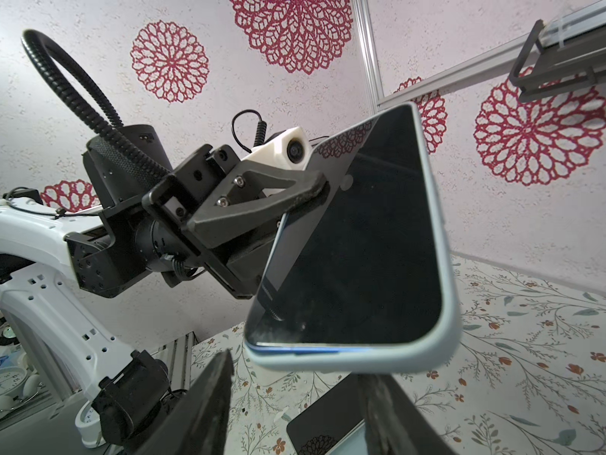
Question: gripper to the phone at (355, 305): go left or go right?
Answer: Right for the phone at (355, 305).

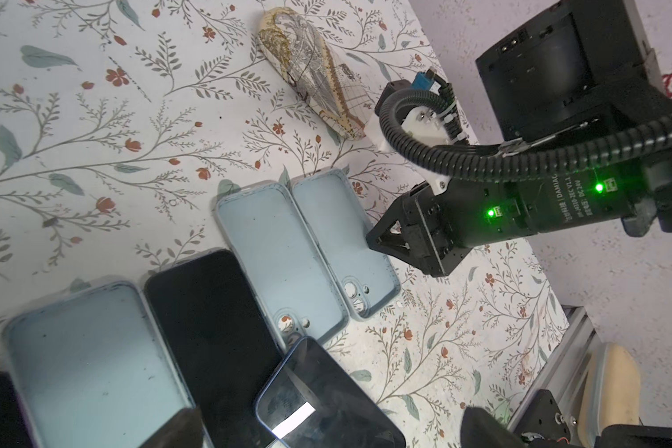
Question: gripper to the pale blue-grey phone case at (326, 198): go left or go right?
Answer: Left for the pale blue-grey phone case at (326, 198).

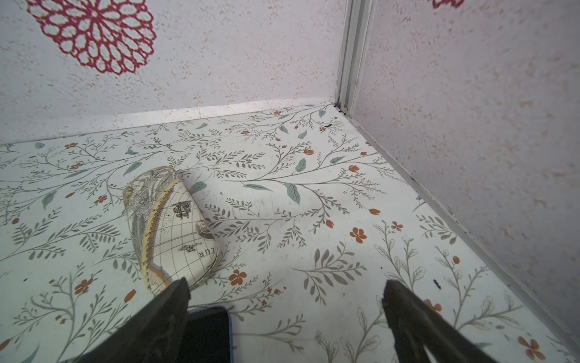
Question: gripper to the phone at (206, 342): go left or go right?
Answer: Left for the phone at (206, 342).

